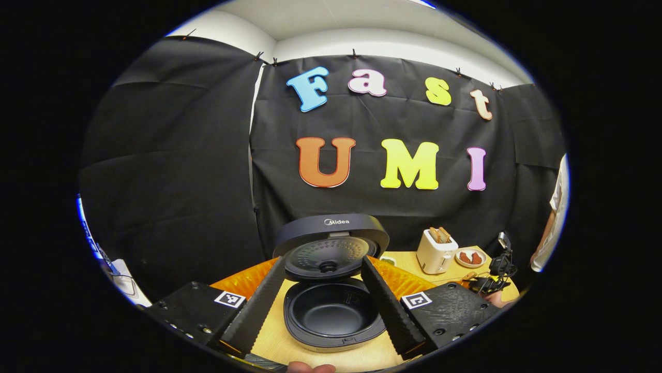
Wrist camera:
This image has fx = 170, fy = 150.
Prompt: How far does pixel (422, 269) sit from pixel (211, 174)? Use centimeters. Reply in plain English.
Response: The distance separating pixel (211, 174) and pixel (422, 269) is roughly 108.9 centimeters.

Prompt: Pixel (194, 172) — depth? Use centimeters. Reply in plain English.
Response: The z-distance from the camera to pixel (194, 172) is 57.1 centimeters.

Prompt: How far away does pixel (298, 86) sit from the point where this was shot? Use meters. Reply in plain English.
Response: The z-distance from the camera to pixel (298, 86) is 0.823 meters.

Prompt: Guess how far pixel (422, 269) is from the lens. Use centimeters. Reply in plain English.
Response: The range from the camera to pixel (422, 269) is 53.7 centimeters.

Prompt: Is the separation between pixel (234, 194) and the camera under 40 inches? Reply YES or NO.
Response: YES

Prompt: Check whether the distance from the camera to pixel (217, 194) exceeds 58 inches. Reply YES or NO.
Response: NO

